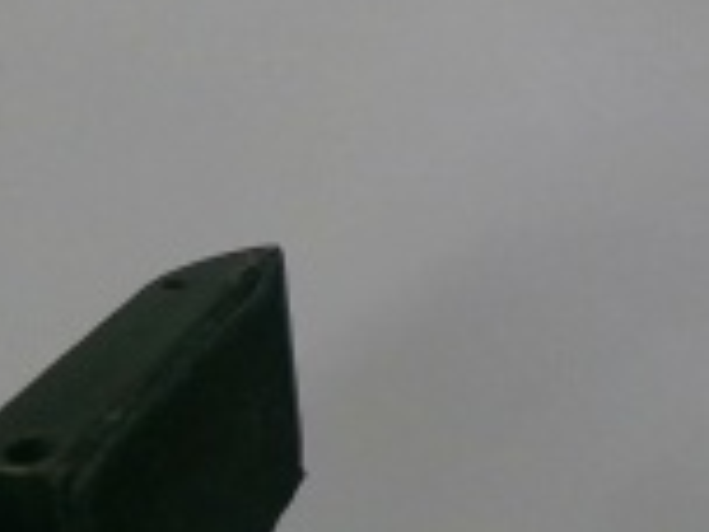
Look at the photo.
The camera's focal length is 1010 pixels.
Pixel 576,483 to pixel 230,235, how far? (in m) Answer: 0.102 meters
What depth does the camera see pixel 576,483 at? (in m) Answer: 0.167 meters
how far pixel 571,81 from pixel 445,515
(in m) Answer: 0.100 meters
